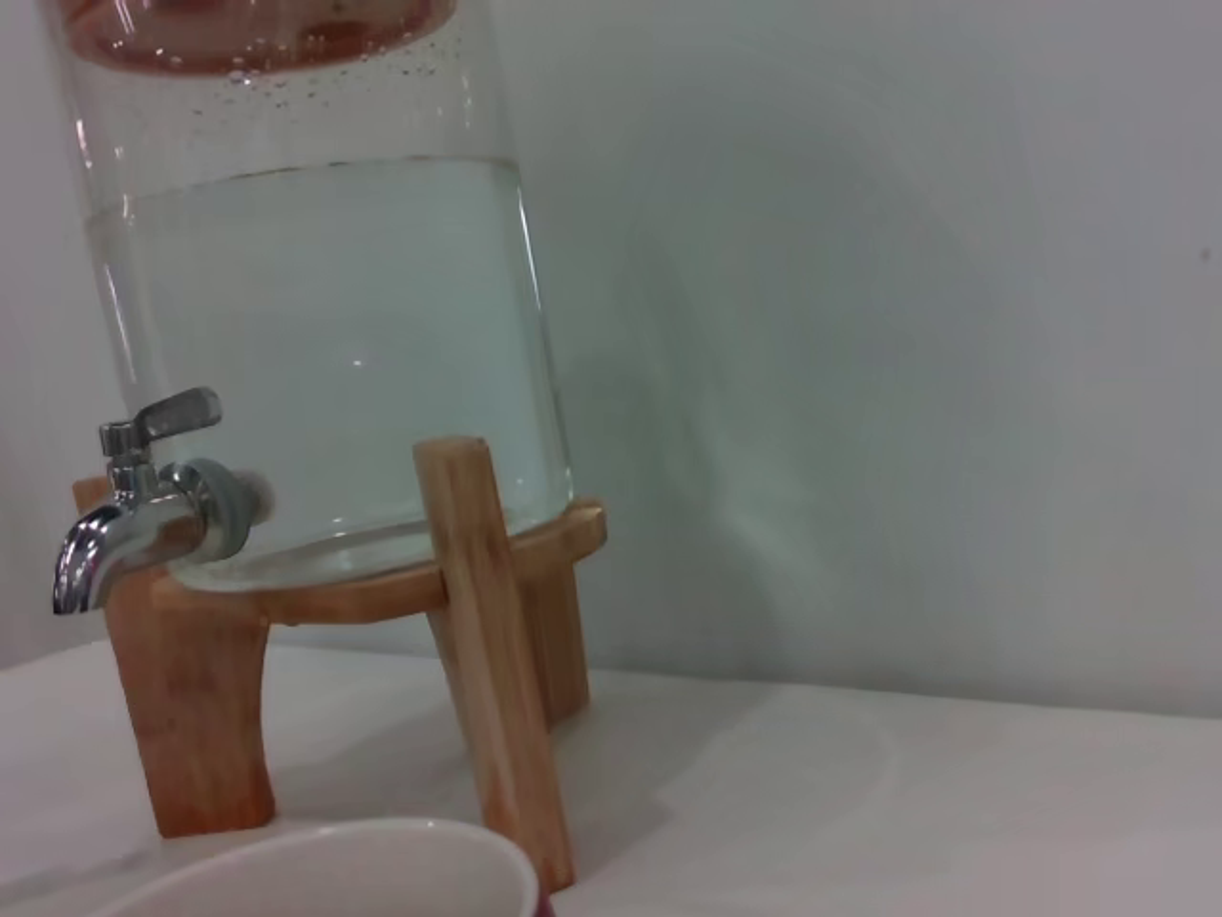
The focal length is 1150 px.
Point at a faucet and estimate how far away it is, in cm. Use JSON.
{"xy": [193, 511], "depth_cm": 36.1}
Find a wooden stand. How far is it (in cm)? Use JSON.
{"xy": [499, 593], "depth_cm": 34.4}
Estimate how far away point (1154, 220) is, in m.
0.392
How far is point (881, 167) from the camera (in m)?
0.443
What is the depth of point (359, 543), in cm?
37.4
